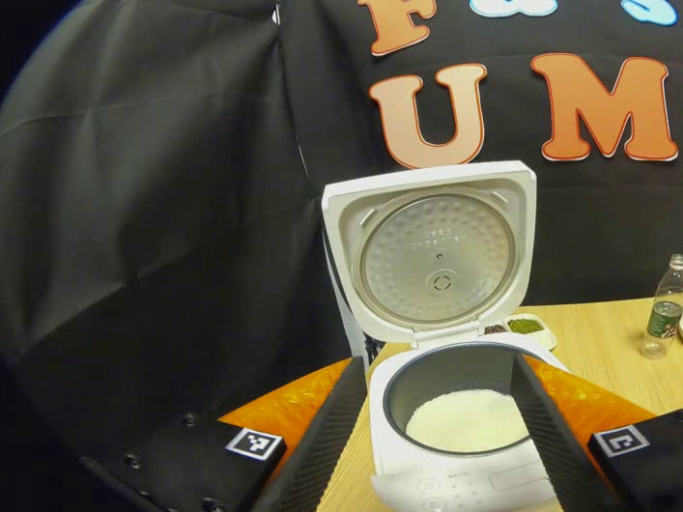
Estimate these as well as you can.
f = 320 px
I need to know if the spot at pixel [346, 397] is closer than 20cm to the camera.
Yes
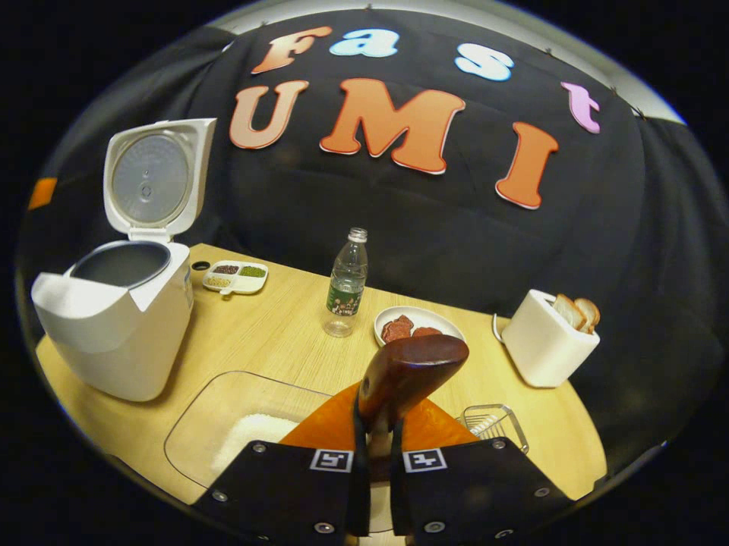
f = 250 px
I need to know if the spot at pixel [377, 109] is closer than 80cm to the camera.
Yes
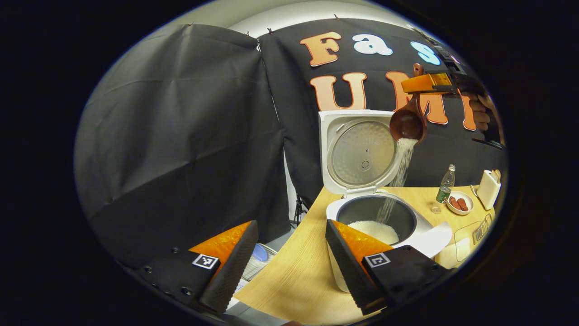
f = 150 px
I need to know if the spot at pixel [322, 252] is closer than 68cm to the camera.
Yes
